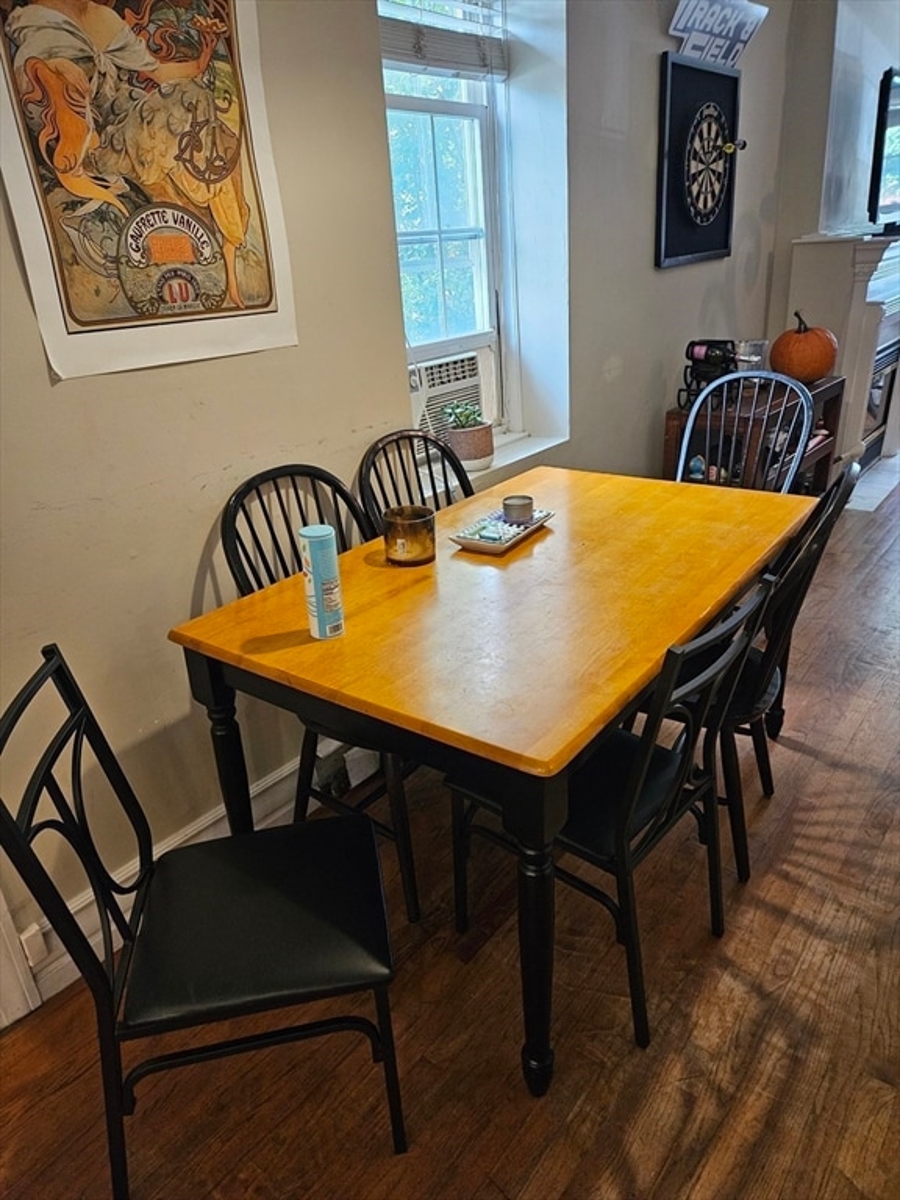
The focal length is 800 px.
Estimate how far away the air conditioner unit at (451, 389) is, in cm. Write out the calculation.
Edge pixels: (441, 354), (441, 436)
Physical span ≈ 27.5 cm
Span in pixels = 436 − 354 = 82 px
Distance from the camera = focal length × physical span ÷ span in pixels = 800 × 27.5 ÷ 82 = 268.3 cm
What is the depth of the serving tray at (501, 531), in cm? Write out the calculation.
Edge pixels: (452, 541), (553, 513)
Physical span ≈ 23.4 cm
Span in pixels = √((553 − 452)² + (541 − 513)²) = 105 px
Distance from the camera = focal length × physical span ÷ span in pixels = 800 × 23.4 ÷ 105 = 178.3 cm
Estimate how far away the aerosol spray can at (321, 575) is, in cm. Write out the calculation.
Edge pixels: (316, 524), (327, 640)
Physical span ≈ 19.8 cm
Span in pixels = √((327 − 316)² + (640 − 524)²) = 117 px
Distance from the camera = focal length × physical span ÷ span in pixels = 800 × 19.8 ÷ 117 = 135.4 cm
